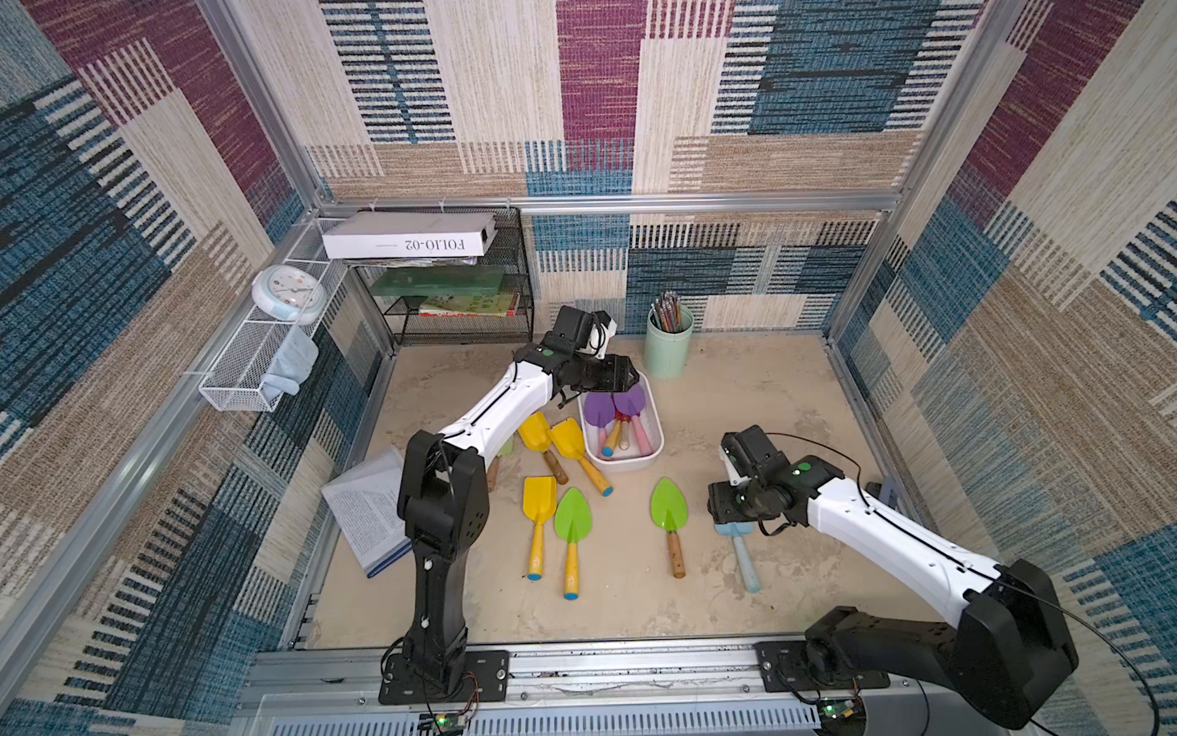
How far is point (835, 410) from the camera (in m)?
1.09
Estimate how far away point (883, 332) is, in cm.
107.1
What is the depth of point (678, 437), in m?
1.05
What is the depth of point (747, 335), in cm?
126.6
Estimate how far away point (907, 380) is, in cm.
99.3
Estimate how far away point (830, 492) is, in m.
0.56
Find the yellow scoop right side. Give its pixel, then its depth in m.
(608, 451), 0.957 m
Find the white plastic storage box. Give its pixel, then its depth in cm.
(655, 435), 100.5 cm
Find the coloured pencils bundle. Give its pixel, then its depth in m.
(666, 308), 1.047 m
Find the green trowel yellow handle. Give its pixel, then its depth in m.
(573, 519), 0.918 m
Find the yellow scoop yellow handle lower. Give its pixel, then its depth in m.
(539, 495), 0.934 m
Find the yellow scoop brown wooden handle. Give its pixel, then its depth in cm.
(534, 430), 104.0 cm
